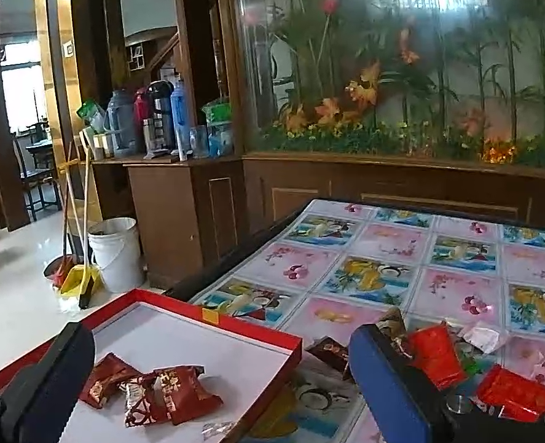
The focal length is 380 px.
Question: Camera-wise, the point at (32, 248) or the point at (294, 265), which is closer?
Answer: the point at (294, 265)

Question: Camera-wise, the table at pixel (456, 270) or the point at (309, 177), which is closer?
Answer: the table at pixel (456, 270)

Question: Camera-wise, the point at (422, 89) or the point at (195, 249), which is closer?
Answer: the point at (422, 89)

Question: Camera-wise, the point at (239, 213) or the point at (521, 112), which is closer?
Answer: the point at (521, 112)

Question: Not the pixel distance, the real one: how far is the table at pixel (456, 270) from the point at (309, 177)? Measure in m. Round it.
Answer: around 1.1 meters

